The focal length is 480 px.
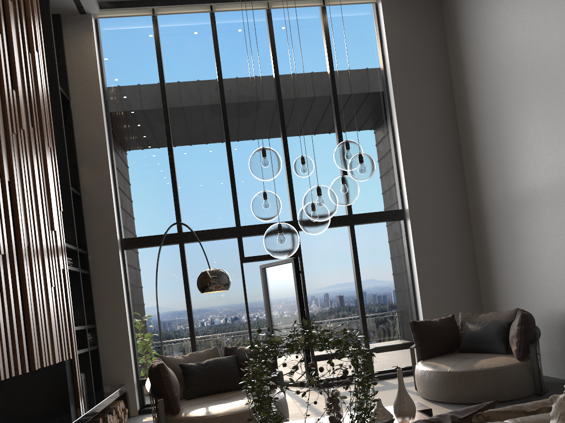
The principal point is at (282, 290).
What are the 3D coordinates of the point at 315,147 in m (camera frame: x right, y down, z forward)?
(0.51, -2.19, 7.44)

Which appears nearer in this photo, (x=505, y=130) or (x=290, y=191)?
(x=505, y=130)

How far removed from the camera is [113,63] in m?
7.16

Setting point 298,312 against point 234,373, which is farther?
point 298,312

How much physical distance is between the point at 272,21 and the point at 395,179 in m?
3.05

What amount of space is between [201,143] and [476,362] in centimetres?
490

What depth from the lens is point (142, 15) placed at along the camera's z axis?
709 centimetres

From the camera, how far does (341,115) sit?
7505 mm

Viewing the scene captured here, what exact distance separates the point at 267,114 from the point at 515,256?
4.12 m

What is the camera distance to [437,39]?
7441 millimetres

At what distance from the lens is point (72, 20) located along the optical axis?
686 cm

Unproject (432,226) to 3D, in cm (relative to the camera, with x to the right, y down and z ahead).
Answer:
(227, -96, 731)

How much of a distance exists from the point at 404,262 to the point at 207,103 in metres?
3.88

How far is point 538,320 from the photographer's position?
6.04 meters

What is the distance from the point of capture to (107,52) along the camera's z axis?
7158mm

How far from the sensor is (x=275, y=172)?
11.2 ft

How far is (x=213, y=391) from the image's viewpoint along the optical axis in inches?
205

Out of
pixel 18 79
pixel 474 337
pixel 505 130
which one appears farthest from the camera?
pixel 505 130

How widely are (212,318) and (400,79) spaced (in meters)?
4.61

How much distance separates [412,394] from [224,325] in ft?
9.38

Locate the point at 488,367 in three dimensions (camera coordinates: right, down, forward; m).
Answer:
(2.15, 0.81, 5.05)

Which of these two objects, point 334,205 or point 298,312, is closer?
point 334,205

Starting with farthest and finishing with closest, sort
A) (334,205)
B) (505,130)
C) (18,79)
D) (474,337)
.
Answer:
(505,130)
(474,337)
(18,79)
(334,205)
